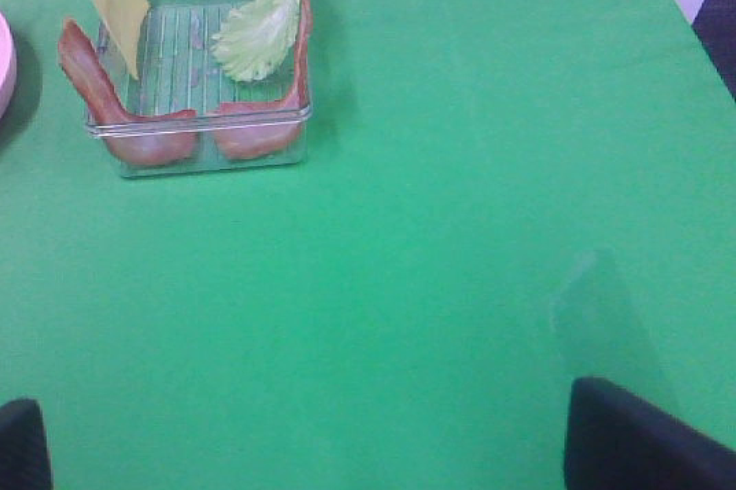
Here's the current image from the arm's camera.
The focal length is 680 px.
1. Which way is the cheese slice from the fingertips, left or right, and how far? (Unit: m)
0.114 to the left
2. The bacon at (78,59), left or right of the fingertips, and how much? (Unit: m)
0.118 to the left
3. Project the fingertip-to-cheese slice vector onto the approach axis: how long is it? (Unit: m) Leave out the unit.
0.417
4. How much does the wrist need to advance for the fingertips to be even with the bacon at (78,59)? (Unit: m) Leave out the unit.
0.309
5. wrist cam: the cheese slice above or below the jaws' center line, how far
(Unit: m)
0.067 up
